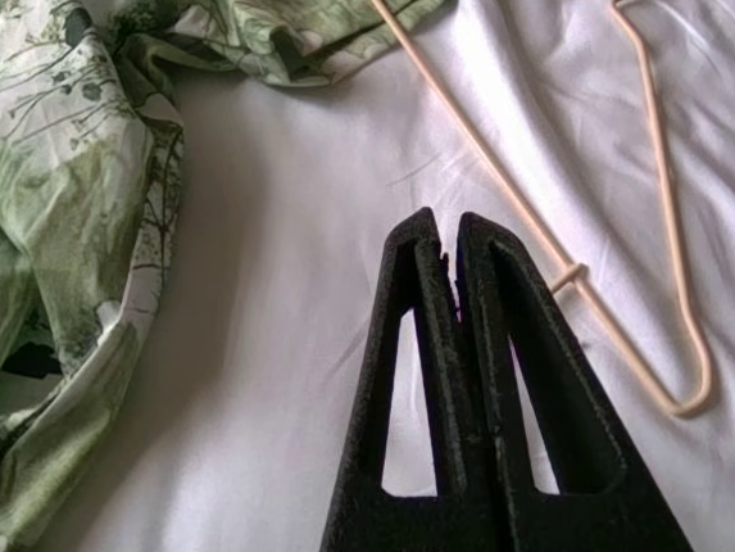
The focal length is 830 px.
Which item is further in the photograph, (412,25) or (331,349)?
(412,25)

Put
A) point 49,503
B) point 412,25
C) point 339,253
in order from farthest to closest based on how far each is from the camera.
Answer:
point 412,25, point 339,253, point 49,503

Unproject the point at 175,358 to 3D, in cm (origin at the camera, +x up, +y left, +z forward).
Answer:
(-3.1, 7.2, 31.4)

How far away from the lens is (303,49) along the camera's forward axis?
394 millimetres

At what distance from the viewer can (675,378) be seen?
298 millimetres

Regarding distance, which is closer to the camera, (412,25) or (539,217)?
(539,217)

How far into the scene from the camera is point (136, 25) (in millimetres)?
376

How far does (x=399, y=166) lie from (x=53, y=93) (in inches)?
5.67

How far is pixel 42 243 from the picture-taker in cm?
29.5

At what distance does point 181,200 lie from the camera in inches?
14.06

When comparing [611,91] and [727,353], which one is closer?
[727,353]

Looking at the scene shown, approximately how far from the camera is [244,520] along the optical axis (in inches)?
11.11

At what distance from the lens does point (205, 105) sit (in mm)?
385

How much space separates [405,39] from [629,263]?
15.9cm

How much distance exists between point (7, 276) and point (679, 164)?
275 millimetres

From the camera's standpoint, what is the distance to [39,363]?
31.3 centimetres

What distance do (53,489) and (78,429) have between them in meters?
0.021

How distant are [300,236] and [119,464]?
11.3 centimetres

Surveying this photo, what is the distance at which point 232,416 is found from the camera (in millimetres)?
301

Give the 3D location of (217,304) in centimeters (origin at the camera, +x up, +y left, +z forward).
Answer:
(-1.1, 5.9, 32.7)

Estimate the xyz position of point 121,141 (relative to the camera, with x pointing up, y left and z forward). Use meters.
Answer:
(0.051, 0.094, 0.316)

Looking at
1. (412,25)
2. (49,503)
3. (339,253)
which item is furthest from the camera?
(412,25)
